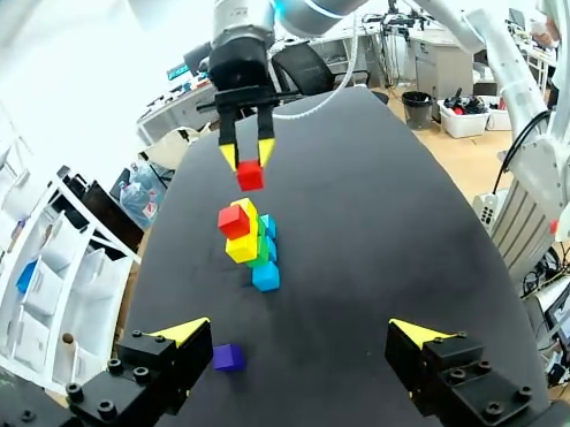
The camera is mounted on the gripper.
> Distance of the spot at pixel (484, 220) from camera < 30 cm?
No.
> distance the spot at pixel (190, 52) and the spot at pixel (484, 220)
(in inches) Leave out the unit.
126.8
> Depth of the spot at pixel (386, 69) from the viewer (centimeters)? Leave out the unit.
226.5
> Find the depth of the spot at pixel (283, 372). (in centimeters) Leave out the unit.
25.4
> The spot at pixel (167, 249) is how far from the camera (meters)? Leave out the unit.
0.492
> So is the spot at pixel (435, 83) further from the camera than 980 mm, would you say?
Yes.
